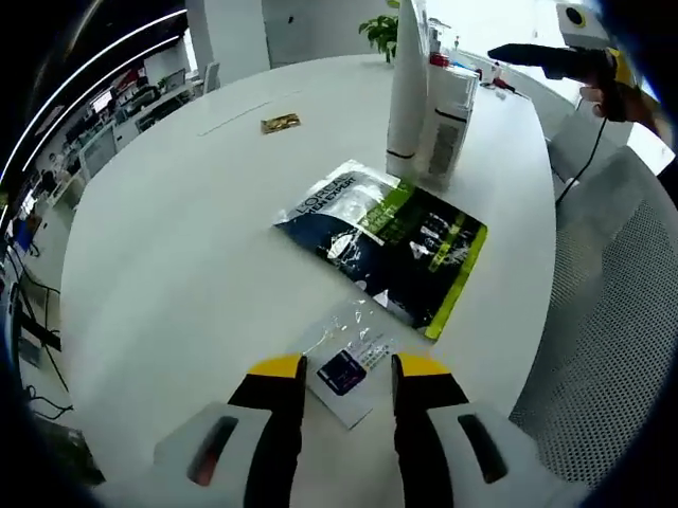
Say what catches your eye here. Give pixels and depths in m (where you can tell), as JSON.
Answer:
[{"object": "tall white tube", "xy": [406, 95], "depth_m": 0.139}, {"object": "small clear sachet", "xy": [346, 370]}, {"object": "mesh chair", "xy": [614, 318]}, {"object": "small gold packet", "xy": [281, 123], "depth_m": 0.313}, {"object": "round white table", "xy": [180, 243], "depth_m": 0.182}]

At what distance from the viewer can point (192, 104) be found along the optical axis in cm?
57.1

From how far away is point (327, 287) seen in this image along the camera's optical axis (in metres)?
0.154

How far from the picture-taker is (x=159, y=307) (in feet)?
0.473

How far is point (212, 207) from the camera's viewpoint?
20.7 cm

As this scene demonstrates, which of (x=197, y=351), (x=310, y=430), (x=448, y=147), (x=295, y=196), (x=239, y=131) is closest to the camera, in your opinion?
(x=310, y=430)

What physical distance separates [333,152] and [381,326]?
205mm

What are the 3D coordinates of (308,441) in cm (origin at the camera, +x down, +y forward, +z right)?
(11.2, 9.7, -2.1)

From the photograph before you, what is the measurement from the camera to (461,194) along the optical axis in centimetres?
20.6

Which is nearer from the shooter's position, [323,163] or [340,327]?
[340,327]

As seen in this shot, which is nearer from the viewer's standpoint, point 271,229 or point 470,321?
point 470,321

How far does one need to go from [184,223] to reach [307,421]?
220mm

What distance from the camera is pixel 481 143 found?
0.918 feet

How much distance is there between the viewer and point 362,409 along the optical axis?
0.357ft

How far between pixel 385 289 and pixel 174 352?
0.555ft

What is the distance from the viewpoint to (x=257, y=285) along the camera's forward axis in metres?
0.156

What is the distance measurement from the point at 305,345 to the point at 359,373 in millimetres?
38

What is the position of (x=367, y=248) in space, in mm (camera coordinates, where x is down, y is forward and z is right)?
(-4, 167, 18)
